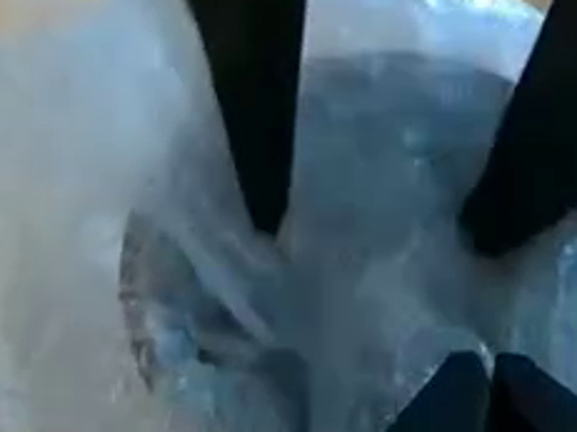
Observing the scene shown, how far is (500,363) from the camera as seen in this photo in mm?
96

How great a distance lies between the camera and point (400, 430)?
0.251ft

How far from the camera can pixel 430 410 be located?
81 mm

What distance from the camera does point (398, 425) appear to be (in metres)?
0.08
